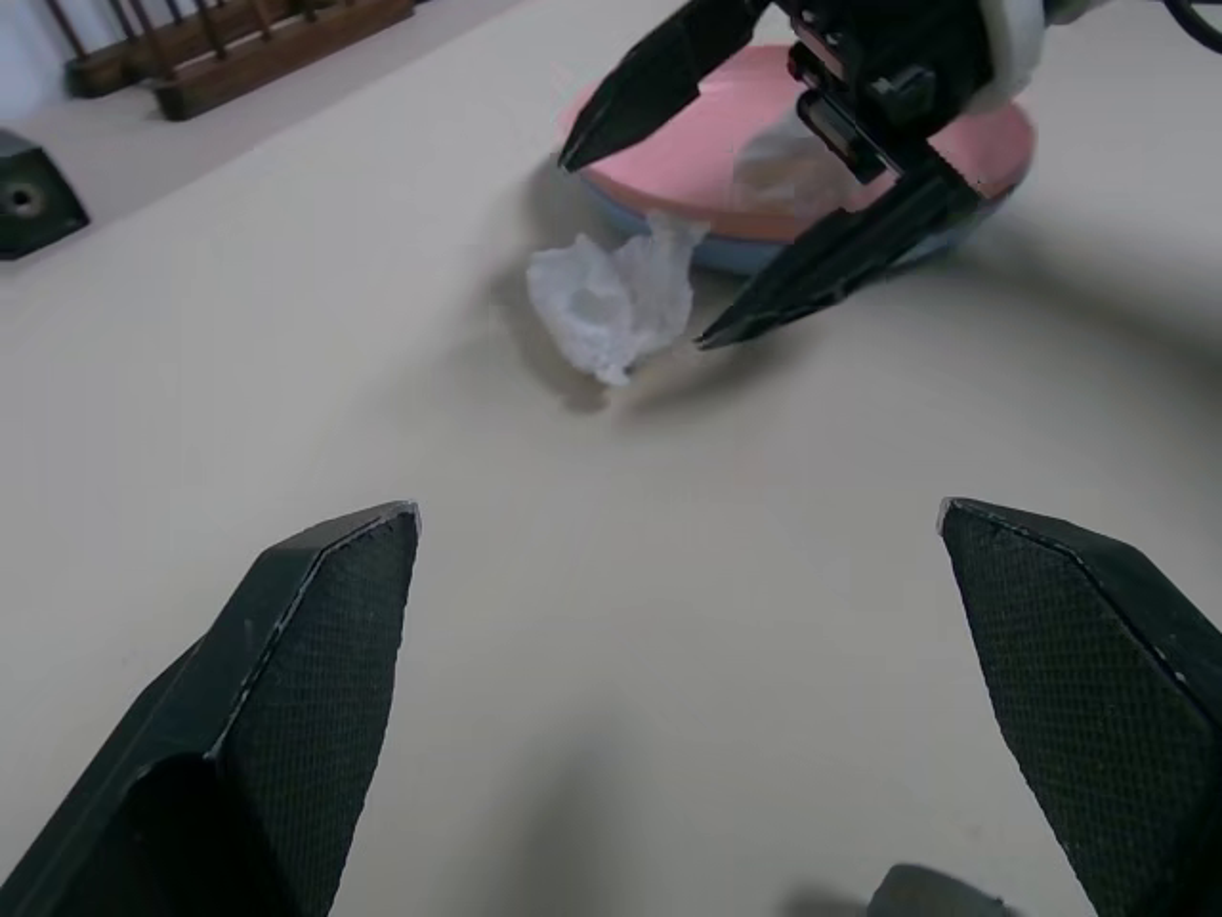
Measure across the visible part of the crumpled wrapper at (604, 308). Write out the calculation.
Actual span: about 5.3 cm
Opposite edges: (544, 325), (691, 285)
Span in the image = sqrt((691 - 544)^2 + (325 - 285)^2) = 152 px
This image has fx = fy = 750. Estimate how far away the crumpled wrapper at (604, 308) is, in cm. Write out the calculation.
Depth = focal length * actual span / span in the image = 750 * 5.3 / 152 = 26.2 cm
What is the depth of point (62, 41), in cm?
53.6
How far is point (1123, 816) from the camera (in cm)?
6.6
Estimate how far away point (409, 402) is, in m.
0.254
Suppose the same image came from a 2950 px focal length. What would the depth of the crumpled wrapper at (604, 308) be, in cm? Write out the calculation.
Depth = focal length * actual span / span in the image = 2950 * 5.3 / 152 = 102.9 cm
